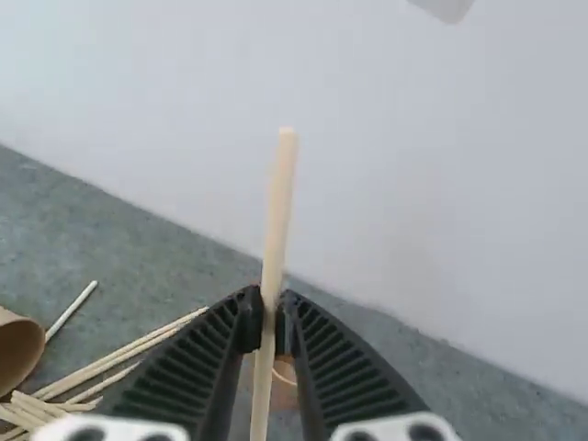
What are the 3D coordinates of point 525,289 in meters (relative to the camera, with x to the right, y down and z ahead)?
(0.280, 0.085, 0.500)

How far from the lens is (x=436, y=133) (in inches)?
17.05

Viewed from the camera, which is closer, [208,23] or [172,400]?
[172,400]

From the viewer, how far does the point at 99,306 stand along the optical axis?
0.438 metres

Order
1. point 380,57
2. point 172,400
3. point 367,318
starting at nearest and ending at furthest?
point 172,400 < point 380,57 < point 367,318

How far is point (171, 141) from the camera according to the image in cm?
53.3

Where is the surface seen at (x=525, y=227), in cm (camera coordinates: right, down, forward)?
(25.7, 1.0, 45.8)

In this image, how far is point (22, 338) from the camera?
1.262 feet

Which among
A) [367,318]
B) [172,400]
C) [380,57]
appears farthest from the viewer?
[367,318]

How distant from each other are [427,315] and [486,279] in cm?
9.6

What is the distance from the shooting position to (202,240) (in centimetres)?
53.5

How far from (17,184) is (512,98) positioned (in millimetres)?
566

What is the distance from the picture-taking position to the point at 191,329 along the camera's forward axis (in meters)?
0.104

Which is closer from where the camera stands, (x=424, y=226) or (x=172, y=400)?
(x=172, y=400)

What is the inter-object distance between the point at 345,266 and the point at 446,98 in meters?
0.249

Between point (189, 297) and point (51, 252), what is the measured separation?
161 millimetres

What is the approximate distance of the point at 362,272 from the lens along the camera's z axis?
559mm

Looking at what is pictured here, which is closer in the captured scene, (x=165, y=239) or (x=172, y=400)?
(x=172, y=400)

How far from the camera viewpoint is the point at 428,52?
15.64 inches

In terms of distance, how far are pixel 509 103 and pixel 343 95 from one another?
160 mm

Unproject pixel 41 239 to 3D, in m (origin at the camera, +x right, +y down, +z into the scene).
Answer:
(-0.282, 0.024, 0.476)

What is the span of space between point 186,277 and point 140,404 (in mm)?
421

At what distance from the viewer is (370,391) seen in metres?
0.087
